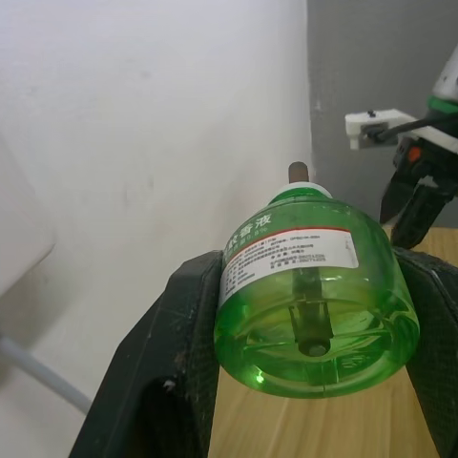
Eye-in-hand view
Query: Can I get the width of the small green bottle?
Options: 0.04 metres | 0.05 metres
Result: 0.04 metres
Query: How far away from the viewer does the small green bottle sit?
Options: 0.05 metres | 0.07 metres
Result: 0.07 metres
